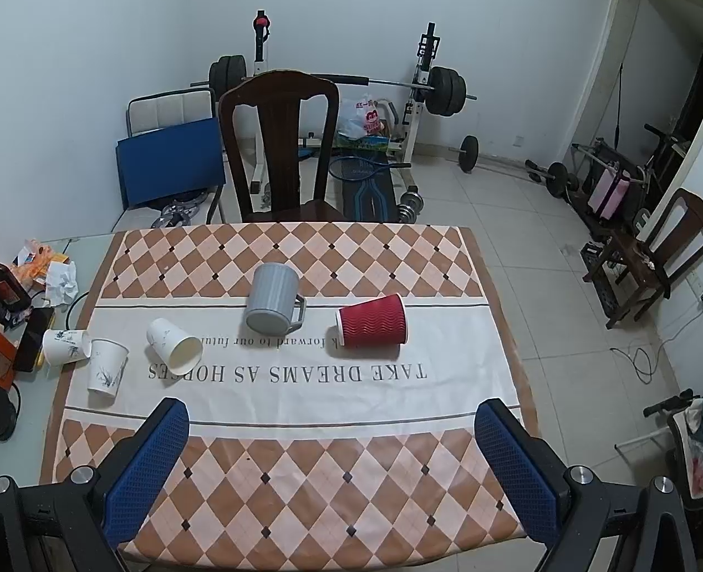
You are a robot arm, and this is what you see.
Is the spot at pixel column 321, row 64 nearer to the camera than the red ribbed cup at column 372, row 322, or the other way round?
It's the red ribbed cup at column 372, row 322.

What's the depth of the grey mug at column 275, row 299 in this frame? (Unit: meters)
About 0.58m.

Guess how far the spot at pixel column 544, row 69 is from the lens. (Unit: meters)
Roughly 2.08m.

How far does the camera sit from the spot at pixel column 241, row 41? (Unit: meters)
1.83m or so.

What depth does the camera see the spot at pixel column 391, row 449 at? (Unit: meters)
It's 0.51m away.

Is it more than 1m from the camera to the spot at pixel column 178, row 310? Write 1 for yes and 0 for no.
0

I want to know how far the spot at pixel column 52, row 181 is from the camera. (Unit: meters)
Estimated at 0.75m.

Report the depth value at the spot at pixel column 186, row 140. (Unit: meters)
About 1.23m.

